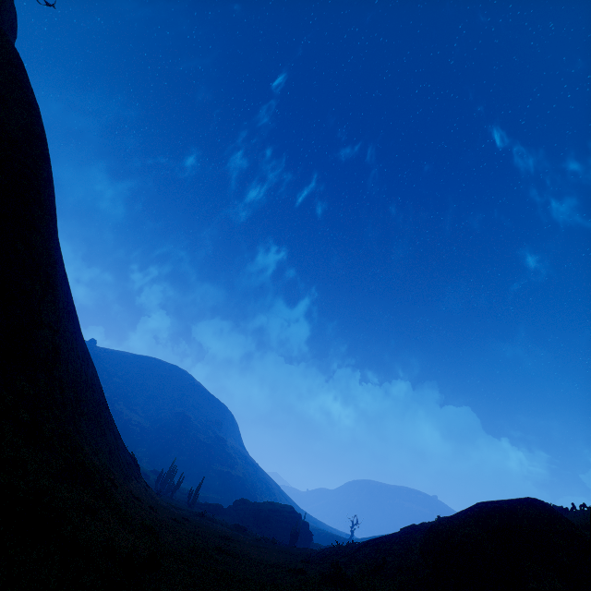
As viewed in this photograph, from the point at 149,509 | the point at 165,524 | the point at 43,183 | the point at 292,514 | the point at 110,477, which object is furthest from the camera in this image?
the point at 292,514

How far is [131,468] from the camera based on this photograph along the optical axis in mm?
21609

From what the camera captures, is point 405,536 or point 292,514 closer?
point 405,536

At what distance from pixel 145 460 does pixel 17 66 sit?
87.2 m

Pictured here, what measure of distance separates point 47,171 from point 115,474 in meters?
12.8

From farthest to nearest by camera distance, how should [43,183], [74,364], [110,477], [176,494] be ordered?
[176,494] → [74,364] → [110,477] → [43,183]

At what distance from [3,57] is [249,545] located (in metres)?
24.9

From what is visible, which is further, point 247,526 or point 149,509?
point 247,526

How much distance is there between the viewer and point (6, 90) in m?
9.71

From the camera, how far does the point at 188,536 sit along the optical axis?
36.2 feet

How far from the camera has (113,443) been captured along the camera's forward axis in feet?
62.3

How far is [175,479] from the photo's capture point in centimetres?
7400

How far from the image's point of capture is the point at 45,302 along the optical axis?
8.32 m

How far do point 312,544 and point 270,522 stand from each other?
1450 centimetres

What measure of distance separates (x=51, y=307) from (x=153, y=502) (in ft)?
53.2

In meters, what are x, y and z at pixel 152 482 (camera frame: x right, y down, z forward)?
(-29.42, 38.56, 60.94)

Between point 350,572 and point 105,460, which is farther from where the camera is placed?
point 105,460

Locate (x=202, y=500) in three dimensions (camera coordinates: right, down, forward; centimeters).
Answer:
(-2120, 4693, 6750)

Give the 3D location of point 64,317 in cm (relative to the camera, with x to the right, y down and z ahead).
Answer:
(-1096, 103, 1400)

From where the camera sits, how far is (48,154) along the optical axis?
1072 centimetres

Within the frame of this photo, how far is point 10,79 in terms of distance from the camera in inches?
393

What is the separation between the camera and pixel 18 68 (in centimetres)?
1044

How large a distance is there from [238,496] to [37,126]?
90.5 m
